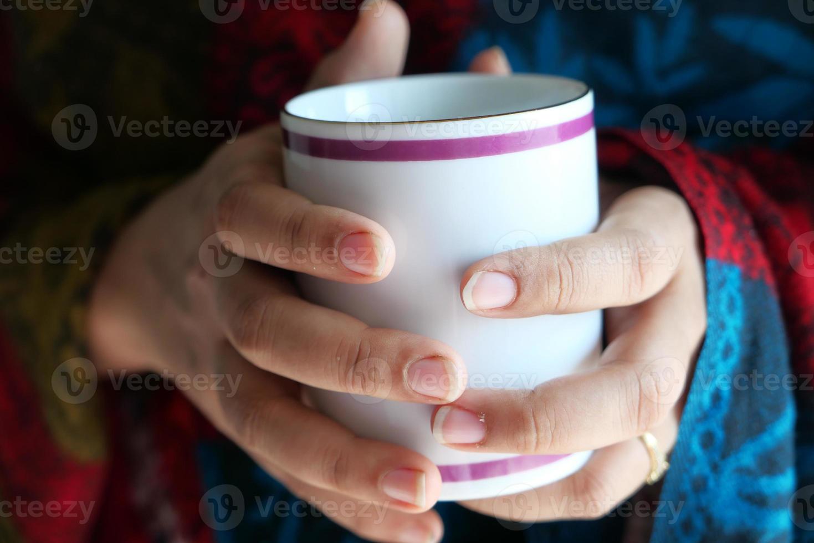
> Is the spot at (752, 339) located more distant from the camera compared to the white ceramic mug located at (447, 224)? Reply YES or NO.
YES
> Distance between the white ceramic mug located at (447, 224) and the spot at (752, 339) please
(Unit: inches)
~4.8 inches
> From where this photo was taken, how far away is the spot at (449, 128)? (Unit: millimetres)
~253 millimetres
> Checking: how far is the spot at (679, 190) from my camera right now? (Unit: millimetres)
~327 millimetres
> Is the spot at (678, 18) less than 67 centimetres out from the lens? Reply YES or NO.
YES
